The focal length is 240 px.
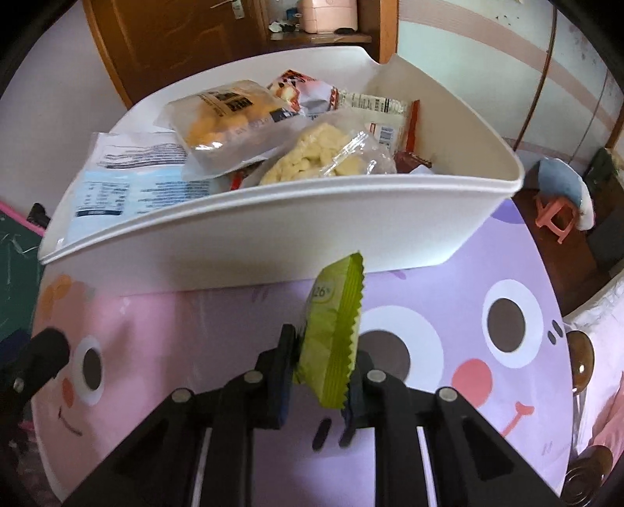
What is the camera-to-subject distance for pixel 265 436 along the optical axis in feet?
0.365

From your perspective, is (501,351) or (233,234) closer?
(233,234)

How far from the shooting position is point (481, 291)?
0.447ft

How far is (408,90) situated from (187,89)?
248 millimetres

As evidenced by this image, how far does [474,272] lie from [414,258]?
0.189 feet

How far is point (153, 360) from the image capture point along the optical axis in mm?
135

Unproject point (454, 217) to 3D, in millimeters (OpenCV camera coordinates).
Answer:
(63, -23, 91)

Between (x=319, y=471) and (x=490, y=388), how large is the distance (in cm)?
11.7

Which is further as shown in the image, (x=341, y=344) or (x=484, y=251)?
(x=484, y=251)

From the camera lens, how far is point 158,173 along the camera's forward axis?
0.467 ft

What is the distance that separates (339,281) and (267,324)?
7.9cm

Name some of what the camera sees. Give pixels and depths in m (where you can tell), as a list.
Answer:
- white bin (254, 238): 0.098 m
- green snack packet (335, 332): 0.072 m
- pink stool (553, 218)

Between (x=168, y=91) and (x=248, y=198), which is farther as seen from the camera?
(x=168, y=91)

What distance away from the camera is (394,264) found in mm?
138

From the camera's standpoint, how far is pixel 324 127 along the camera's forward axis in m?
0.133

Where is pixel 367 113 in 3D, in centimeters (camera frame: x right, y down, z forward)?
(4.7, -13.3, 16.9)

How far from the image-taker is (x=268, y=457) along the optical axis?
0.105m

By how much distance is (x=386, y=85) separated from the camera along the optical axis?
0.650 feet
